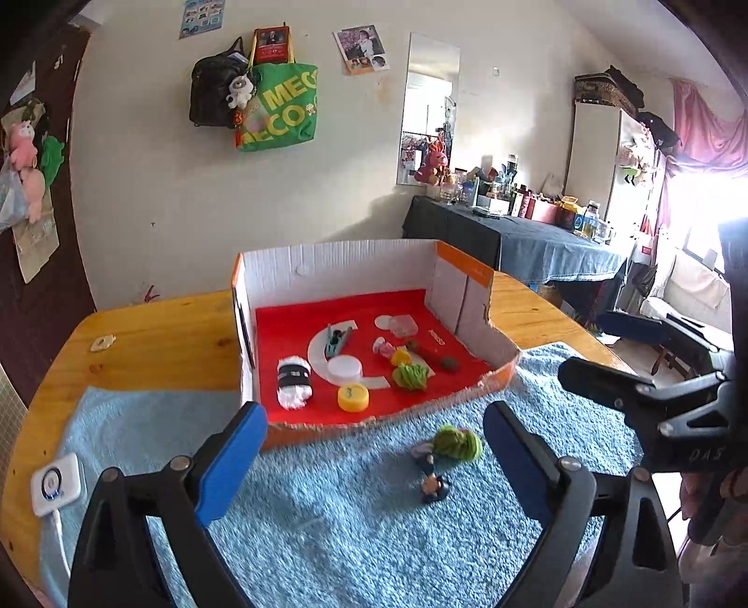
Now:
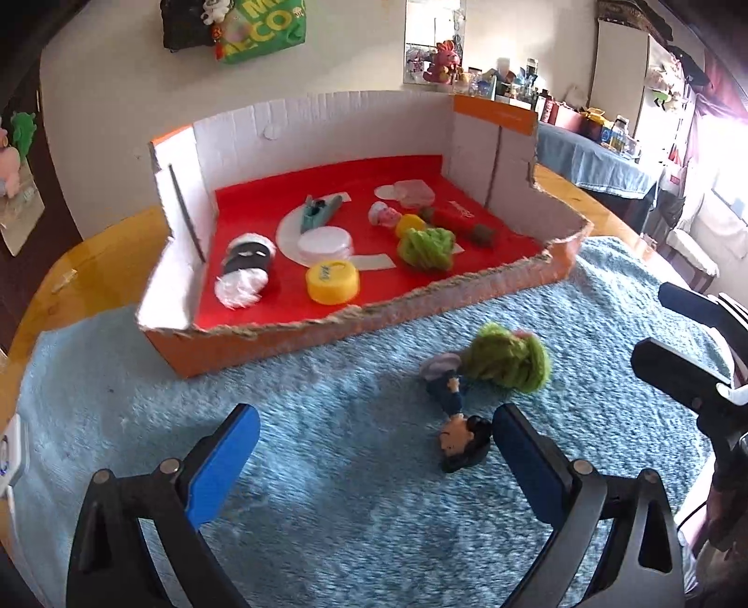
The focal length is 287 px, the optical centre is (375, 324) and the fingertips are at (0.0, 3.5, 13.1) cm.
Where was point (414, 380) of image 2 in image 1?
[404, 456]
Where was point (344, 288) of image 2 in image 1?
[361, 403]
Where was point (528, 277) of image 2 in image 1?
[478, 391]
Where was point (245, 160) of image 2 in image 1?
[281, 289]
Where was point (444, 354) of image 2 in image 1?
[422, 443]
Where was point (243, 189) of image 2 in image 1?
[277, 311]
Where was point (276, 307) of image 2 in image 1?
[317, 411]
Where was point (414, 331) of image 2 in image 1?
[402, 428]
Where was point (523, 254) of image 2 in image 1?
[476, 374]
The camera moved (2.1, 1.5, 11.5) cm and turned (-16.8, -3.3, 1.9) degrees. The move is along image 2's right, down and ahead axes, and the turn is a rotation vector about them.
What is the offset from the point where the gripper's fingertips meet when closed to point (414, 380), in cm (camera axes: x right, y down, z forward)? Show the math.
Match in image 1: (404, 456)
Lens distortion: too large to triangulate
Estimated depth ≈ 14.0 cm
Right of the camera = (x - centre x) × depth / focal length = (414 - 375) × 14.0 / 287 = 1.9 cm
Down from the camera = (y - centre y) × depth / focal length = (380 - 324) × 14.0 / 287 = 2.7 cm
From the fingertips = (right, down, depth) - fingertips = (1.9, 2.7, 14.0) - (0.0, 3.5, 13.1) = (1.9, -0.8, 0.9) cm
Between the fingers? maybe
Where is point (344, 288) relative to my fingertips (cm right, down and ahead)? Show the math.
Match in image 1: (361, 403)
Lens distortion: small
Without the rotation = (361, 403) rotated by (16.8, 3.3, -1.9) degrees = (379, 317)
Parallax in x = 379 - 344 = 35 px
Pixels from centre = 379 - 375 = 4 px
Depth = (focal length × move right - pixels from centre × move ahead) / parallax = (287 × 2.1 - 4 × 11.5) / 35 = (602.7 - 46) / 35 = 556.7 / 35 = 15.9 cm
Right of the camera = (x - centre x) × depth / focal length = (344 - 375) × 15.9 / 287 = -1.7 cm
Down from the camera = (y - centre y) × depth / focal length = (288 - 324) × 15.9 / 287 = -2.0 cm
From the fingertips = (right, down, depth) - fingertips = (-1.7, -2.0, 15.9) - (0.0, 3.5, 13.1) = (-1.7, -5.5, 2.8) cm
Between the fingers? no
